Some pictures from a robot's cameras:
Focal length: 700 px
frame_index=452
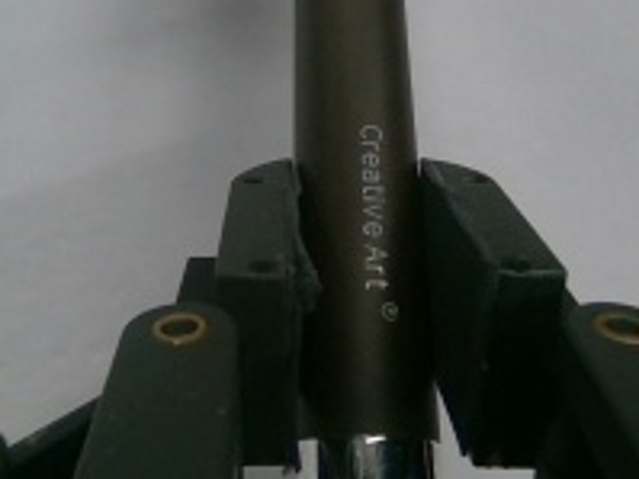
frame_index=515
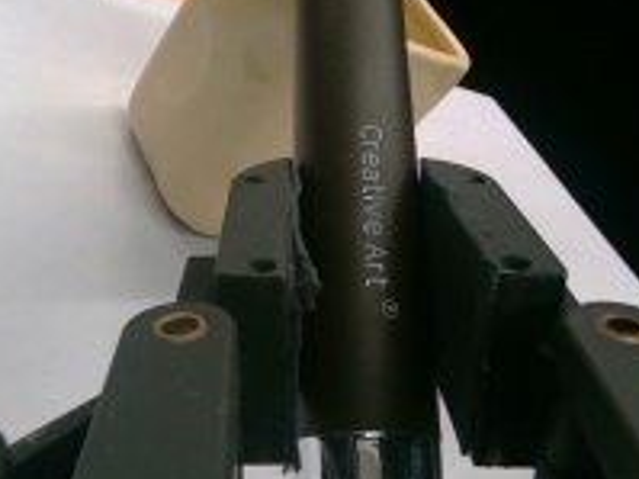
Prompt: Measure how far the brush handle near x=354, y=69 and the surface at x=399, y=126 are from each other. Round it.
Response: roughly 1 cm

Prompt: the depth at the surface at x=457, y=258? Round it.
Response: roughly 8 cm

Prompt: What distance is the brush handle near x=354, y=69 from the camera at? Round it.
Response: roughly 10 cm

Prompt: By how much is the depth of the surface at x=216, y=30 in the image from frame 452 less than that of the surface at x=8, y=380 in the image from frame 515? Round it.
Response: 3 cm

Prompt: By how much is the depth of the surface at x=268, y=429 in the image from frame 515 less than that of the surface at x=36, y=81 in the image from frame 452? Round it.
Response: 7 cm

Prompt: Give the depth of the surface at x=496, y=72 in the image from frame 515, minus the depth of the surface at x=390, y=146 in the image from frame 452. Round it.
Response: 122 cm

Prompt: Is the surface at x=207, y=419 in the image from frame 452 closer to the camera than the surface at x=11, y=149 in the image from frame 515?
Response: yes

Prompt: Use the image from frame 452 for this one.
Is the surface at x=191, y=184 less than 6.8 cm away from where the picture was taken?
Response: no

